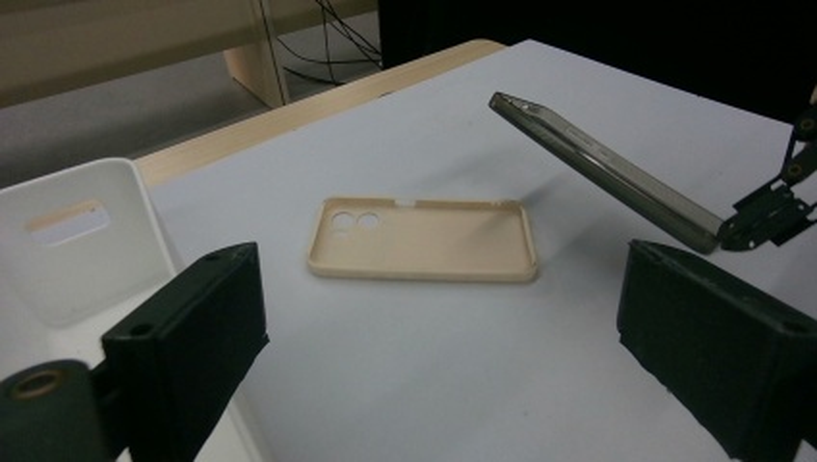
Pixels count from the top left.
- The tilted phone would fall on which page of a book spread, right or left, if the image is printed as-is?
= right
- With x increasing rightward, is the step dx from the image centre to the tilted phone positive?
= yes
